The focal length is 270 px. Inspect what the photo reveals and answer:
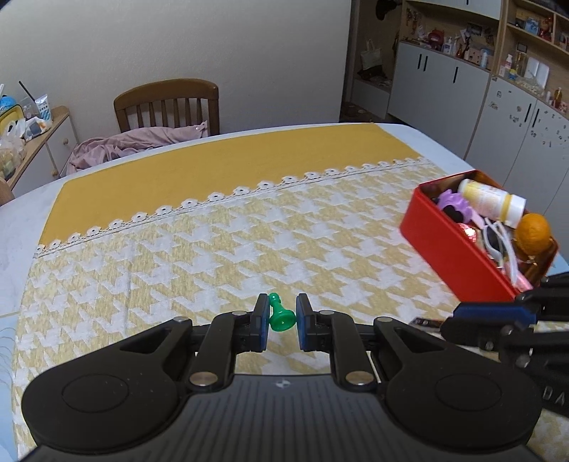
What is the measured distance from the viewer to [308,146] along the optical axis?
0.45 metres

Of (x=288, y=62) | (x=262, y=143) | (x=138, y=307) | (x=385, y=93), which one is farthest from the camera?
(x=385, y=93)

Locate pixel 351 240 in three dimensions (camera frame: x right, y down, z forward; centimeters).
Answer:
(7.7, 0.4, 29.3)

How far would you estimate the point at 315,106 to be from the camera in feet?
4.01

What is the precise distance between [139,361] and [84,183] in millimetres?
454

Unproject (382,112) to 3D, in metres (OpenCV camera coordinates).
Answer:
(1.050, -1.315, 2.450)

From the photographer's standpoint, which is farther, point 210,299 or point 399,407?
point 210,299

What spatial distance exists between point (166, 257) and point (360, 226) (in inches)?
8.85

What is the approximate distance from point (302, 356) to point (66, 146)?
1032 mm

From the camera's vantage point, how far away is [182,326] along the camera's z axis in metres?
0.09

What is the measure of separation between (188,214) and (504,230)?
40.2cm

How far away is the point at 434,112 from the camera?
1850 millimetres

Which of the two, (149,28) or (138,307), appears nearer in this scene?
(138,307)

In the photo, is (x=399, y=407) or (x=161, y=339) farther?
(x=161, y=339)

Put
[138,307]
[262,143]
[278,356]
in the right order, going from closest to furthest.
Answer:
[278,356] → [138,307] → [262,143]

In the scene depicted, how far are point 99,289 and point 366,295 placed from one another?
0.898ft

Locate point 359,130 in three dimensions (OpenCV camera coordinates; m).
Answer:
(0.164, -0.225, 0.517)

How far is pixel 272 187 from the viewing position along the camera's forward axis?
35.7 centimetres

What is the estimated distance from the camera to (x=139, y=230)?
0.953ft

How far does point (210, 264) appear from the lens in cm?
26.2

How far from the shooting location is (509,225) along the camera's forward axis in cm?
26.3

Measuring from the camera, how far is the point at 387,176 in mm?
395

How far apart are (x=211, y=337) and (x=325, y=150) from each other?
1.352ft
